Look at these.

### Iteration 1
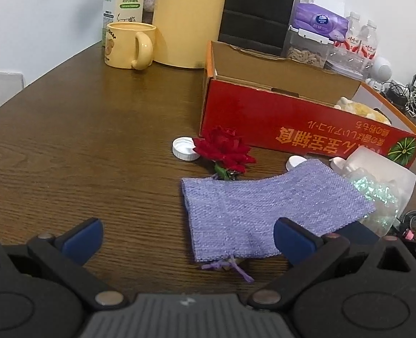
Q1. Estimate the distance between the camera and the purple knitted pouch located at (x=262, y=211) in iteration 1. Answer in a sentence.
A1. The purple knitted pouch located at (x=262, y=211) in iteration 1 is at a depth of 21.1cm.

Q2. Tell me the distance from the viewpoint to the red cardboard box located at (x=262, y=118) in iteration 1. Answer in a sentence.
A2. The z-distance from the camera to the red cardboard box located at (x=262, y=118) in iteration 1 is 28.5cm.


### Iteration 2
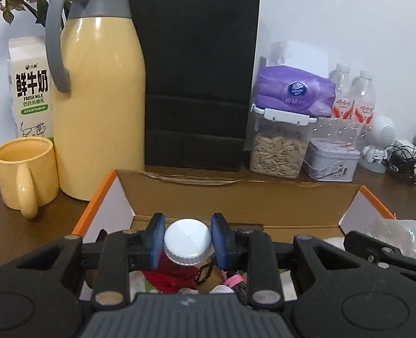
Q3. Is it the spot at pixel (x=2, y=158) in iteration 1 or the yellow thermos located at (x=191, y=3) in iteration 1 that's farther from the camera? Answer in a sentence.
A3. Out of the spot at pixel (x=2, y=158) in iteration 1 and the yellow thermos located at (x=191, y=3) in iteration 1, the one further from the camera is the yellow thermos located at (x=191, y=3) in iteration 1.

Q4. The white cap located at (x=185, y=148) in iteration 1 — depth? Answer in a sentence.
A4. The distance from the camera to the white cap located at (x=185, y=148) in iteration 1 is 26.7cm.


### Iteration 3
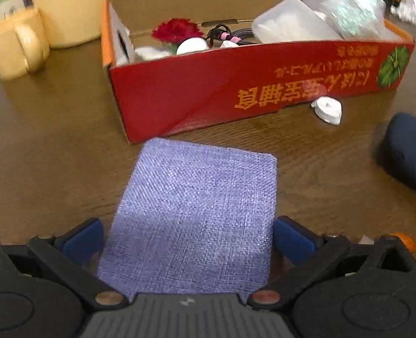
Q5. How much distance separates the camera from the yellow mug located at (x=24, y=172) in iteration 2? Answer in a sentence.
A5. From the look of it, the yellow mug located at (x=24, y=172) in iteration 2 is 27.1cm from the camera.

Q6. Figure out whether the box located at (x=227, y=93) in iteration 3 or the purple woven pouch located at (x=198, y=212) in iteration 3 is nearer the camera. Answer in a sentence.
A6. The purple woven pouch located at (x=198, y=212) in iteration 3 and the box located at (x=227, y=93) in iteration 3 differ in depth, and the closer of them is the purple woven pouch.

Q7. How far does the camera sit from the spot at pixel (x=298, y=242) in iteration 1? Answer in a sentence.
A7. The spot at pixel (x=298, y=242) in iteration 1 lies at roughly 11.5cm from the camera.

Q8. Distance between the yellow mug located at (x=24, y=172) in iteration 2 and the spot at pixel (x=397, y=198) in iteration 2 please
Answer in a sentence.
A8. The spot at pixel (x=397, y=198) in iteration 2 lies at a distance from the yellow mug located at (x=24, y=172) in iteration 2 of about 65.1cm.

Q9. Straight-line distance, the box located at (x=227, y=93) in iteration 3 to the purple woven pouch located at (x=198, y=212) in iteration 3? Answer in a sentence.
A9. The segment joining the box located at (x=227, y=93) in iteration 3 and the purple woven pouch located at (x=198, y=212) in iteration 3 has a length of 9.0cm.

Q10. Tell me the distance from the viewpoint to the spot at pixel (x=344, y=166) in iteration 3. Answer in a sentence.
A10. The estimated depth of the spot at pixel (x=344, y=166) in iteration 3 from the camera is 19.2cm.

